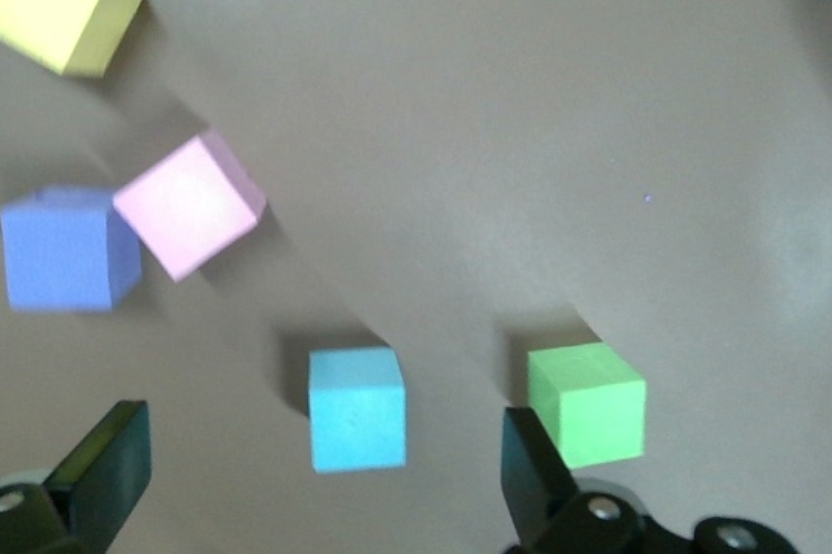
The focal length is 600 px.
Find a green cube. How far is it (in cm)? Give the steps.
Pixel: (584, 390)
Edges: (580, 346), (597, 462)
Span in pixels = √((597 − 580)² + (462 − 346)²) = 117 px
True span ≈ 8.1 cm
Depth = focal length × true span ÷ span in pixels = 600 × 8.1 ÷ 117 = 41.5 cm
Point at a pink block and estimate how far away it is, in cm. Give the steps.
Pixel: (195, 203)
Edges: (161, 162), (224, 248)
Span in pixels = √((224 − 161)² + (248 − 162)²) = 107 px
True span ≈ 6.2 cm
Depth = focal length × true span ÷ span in pixels = 600 × 6.2 ÷ 107 = 34.8 cm
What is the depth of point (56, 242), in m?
0.346
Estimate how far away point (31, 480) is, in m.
0.444
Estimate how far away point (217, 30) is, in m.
0.387
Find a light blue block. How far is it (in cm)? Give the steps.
Pixel: (354, 383)
Edges: (354, 348), (360, 469)
Span in pixels = √((360 − 354)² + (469 − 348)²) = 121 px
True span ≈ 8.2 cm
Depth = focal length × true span ÷ span in pixels = 600 × 8.2 ÷ 121 = 40.7 cm
